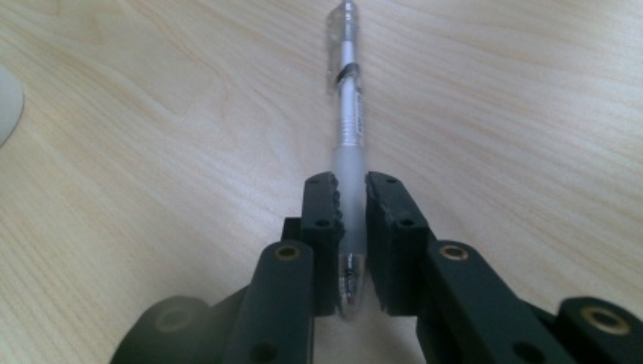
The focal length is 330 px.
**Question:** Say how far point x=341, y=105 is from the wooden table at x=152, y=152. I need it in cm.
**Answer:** approx. 7.9 centimetres

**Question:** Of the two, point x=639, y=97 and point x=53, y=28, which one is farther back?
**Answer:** point x=53, y=28

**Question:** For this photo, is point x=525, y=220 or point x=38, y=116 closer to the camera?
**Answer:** point x=525, y=220

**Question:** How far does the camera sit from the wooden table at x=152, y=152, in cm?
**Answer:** approx. 13.3 centimetres

